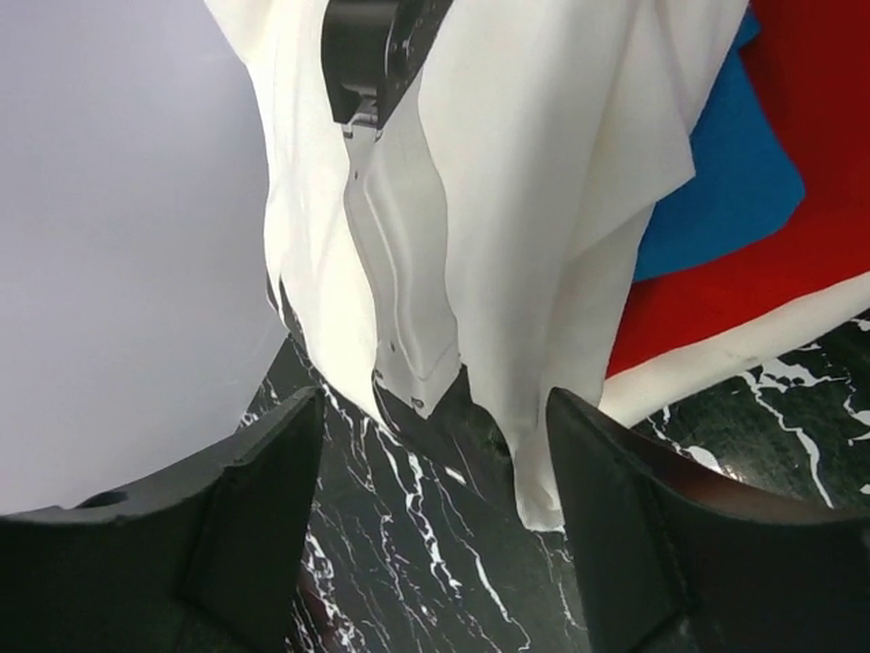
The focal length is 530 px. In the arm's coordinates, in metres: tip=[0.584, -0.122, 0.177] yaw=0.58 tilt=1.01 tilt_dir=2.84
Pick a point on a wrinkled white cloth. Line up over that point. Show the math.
Wrinkled white cloth: pixel (560, 105)
Going straight down, the gripper lands at: (448, 397)
Gap right in the picture ≈ 0.030 m
Gap up in the picture ≈ 0.076 m
Picture right, in the arm's axes = (cos(yaw), sin(yaw)) = (cos(0.58), sin(0.58)) = (0.836, 0.548)
Picture up, in the arm's axes = (-sin(yaw), cos(yaw)) = (-0.548, 0.836)
Move = gap right · picture right + gap up · picture up = 0.030 · (0.836, 0.548) + 0.076 · (-0.548, 0.836) = (-0.017, 0.080) m
Goal = tip + move = (0.584, -0.122) + (-0.017, 0.080) = (0.567, -0.042) m
Distance to move = √((-0.017)² + 0.080²) = 0.082 m
Lined up already (within 0.02 m)? 0.082 ≥ 0.02, so no
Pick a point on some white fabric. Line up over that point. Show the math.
White fabric: pixel (681, 373)
Going straight down, the gripper lands at: (448, 397)
Gap right in the picture ≈ 0.027 m
Gap up in the picture ≈ -0.007 m (measured parallel to the ground, though from here the point appears above the landing spot)
Picture right, in the arm's axes = (cos(yaw), sin(yaw)) = (cos(0.58), sin(0.58)) = (0.836, 0.548)
Picture up, in the arm's axes = (-sin(yaw), cos(yaw)) = (-0.548, 0.836)
Move = gap right · picture right + gap up · picture up = 0.027 · (0.836, 0.548) + (-0.007) · (-0.548, 0.836) = (0.026, 0.009) m
Goal = tip + move = (0.584, -0.122) + (0.026, 0.009) = (0.610, -0.113) m
Distance to move = √(0.026² + 0.009²) = 0.028 m
Lined up already (within 0.02 m)? 0.028 ≥ 0.02, so no
